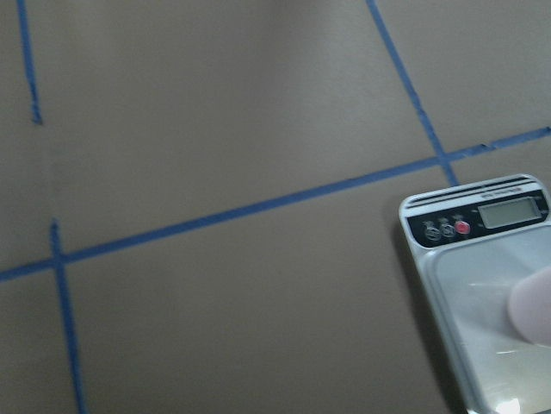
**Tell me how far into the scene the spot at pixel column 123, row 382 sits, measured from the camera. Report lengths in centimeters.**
35.7 cm

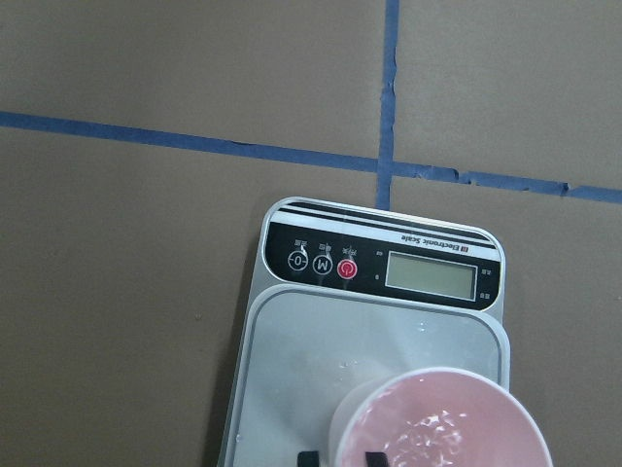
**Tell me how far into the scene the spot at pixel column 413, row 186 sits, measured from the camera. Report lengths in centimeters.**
30.1 cm

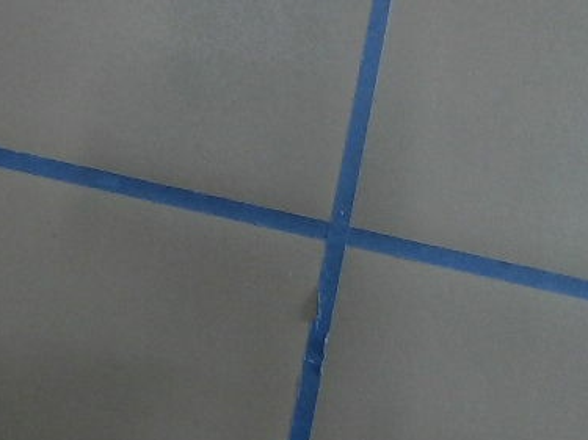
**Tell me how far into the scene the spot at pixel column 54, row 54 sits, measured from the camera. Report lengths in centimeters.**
36.4 cm

